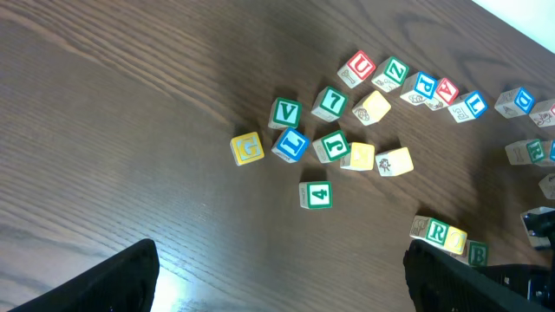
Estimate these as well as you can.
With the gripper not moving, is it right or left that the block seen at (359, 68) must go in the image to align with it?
left
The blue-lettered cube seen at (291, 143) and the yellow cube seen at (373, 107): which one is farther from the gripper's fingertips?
the yellow cube
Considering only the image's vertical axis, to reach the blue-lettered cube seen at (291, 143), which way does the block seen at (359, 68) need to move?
down
